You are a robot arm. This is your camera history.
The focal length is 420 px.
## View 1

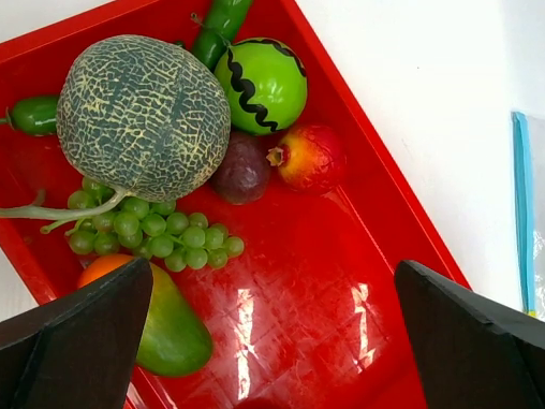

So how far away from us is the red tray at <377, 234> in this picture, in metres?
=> Estimated at 0.421 m.
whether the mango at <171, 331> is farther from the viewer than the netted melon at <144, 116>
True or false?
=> true
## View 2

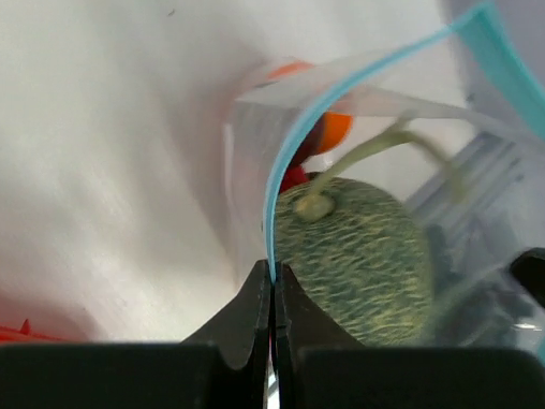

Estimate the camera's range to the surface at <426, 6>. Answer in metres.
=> The surface at <426, 6> sits about 0.489 m away.
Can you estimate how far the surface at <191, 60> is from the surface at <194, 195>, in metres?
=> Somewhere around 0.110 m.
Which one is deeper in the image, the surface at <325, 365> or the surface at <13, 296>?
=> The surface at <13, 296> is further away.
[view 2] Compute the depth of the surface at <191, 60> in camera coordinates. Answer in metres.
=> Estimated at 0.342 m.
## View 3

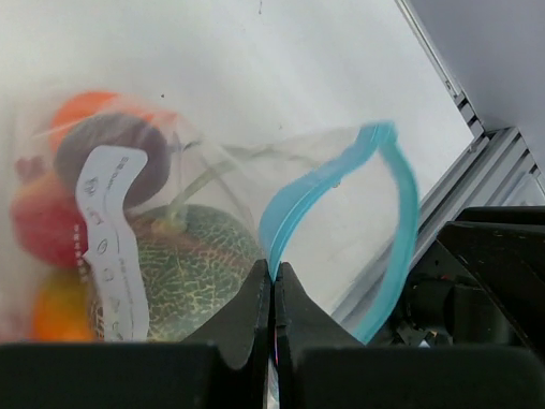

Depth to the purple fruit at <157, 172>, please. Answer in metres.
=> That's 0.365 m.
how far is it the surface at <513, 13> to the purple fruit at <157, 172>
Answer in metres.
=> It comes to 0.479 m.
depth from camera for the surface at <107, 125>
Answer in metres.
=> Approximately 0.355 m.
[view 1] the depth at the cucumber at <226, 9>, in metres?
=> Depth: 0.344 m.
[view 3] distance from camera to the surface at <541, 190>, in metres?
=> That's 0.643 m.
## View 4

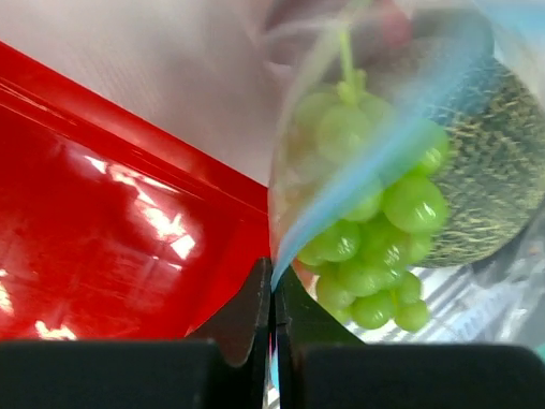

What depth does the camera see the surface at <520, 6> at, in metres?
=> Depth: 0.394 m.
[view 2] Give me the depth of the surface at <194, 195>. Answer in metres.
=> The camera is 0.353 m from the surface at <194, 195>.
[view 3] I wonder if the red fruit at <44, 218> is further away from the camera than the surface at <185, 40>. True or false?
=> false
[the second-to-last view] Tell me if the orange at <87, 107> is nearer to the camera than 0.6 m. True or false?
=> true
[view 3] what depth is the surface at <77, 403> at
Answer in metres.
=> Its depth is about 0.031 m.
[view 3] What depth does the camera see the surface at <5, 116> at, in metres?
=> I'd say 0.335 m.
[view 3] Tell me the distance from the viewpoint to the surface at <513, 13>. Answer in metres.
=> 0.518 m or so.
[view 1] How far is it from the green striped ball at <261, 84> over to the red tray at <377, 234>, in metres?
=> 0.191 m or so.
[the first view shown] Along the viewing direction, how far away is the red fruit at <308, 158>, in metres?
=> It's 0.355 m away.
